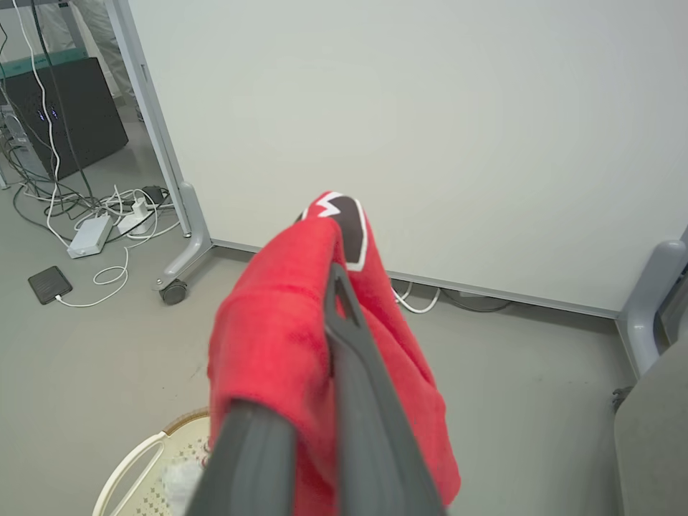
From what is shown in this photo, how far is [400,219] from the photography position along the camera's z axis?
2.266ft

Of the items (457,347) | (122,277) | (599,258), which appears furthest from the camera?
(122,277)

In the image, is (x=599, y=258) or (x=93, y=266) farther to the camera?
(x=93, y=266)

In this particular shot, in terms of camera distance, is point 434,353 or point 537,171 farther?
point 434,353

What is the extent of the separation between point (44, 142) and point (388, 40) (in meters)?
1.69

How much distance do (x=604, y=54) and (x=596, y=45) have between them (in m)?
0.02

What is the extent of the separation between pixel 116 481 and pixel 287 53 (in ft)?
2.13

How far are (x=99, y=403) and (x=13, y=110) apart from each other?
1.43 meters

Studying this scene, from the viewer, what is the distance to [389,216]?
0.70 metres

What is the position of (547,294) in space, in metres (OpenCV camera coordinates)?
(0.384, 0.070, 0.683)

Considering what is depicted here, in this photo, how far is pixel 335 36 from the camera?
53.5 cm

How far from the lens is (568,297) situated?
672 millimetres

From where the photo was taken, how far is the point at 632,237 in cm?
57.0

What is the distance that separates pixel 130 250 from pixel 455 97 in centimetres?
100.3

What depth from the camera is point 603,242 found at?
0.59 m

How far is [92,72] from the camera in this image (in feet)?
5.49

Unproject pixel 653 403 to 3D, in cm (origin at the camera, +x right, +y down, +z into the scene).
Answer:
(33.3, 15.7, 38.3)

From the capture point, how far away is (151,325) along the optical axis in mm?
787

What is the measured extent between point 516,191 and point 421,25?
296 millimetres

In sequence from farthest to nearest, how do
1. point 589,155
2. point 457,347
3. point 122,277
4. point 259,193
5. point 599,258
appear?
point 122,277 > point 259,193 > point 457,347 > point 599,258 > point 589,155

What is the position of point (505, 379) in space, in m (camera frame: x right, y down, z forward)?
(0.290, 0.219, 0.645)

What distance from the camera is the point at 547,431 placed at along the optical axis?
0.57m

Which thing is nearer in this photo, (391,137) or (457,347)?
(391,137)
